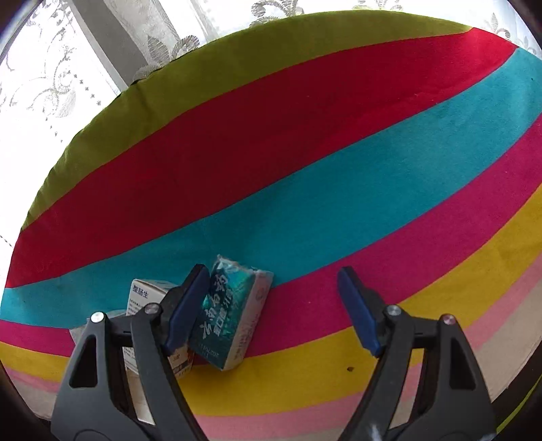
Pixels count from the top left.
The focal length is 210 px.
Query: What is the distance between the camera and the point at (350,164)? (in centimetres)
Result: 12.6 cm
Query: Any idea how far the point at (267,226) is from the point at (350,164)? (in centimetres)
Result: 6.7 cm
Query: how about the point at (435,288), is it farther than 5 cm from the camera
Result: yes
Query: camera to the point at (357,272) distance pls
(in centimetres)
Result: 11.8 cm
